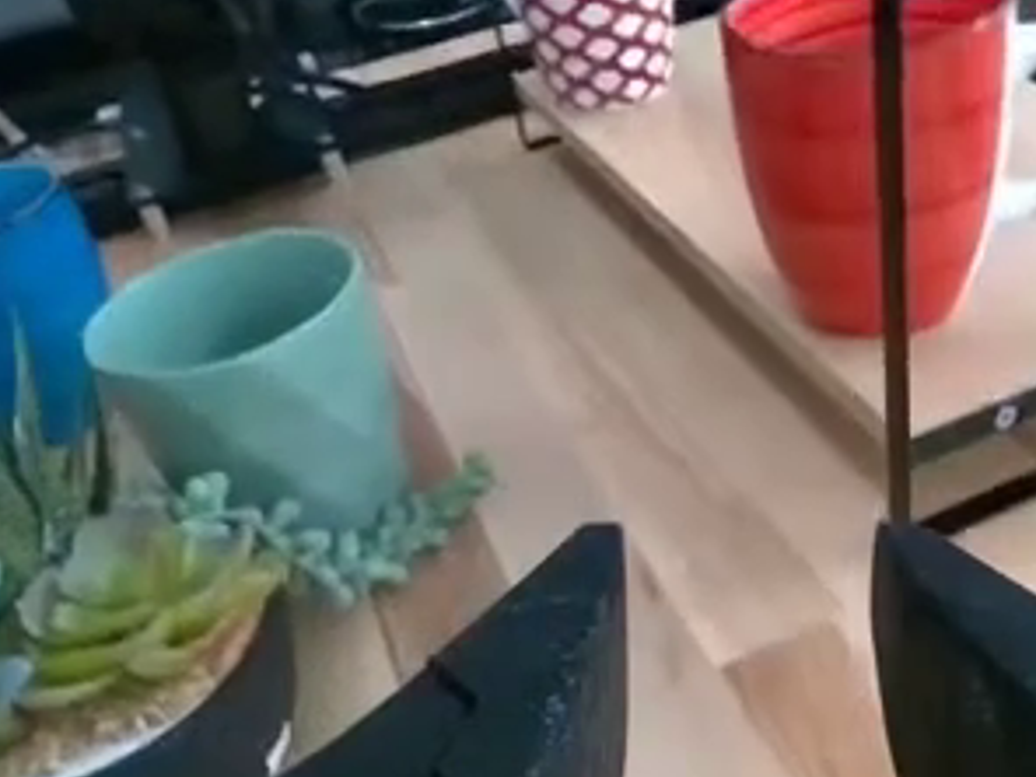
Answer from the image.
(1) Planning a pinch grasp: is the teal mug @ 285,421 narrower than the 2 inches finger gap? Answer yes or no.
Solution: No.
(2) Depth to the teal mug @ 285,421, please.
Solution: About 34.5 centimetres.
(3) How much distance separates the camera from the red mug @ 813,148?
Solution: About 33.0 centimetres.
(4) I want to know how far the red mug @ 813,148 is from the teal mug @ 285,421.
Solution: About 17.8 centimetres.
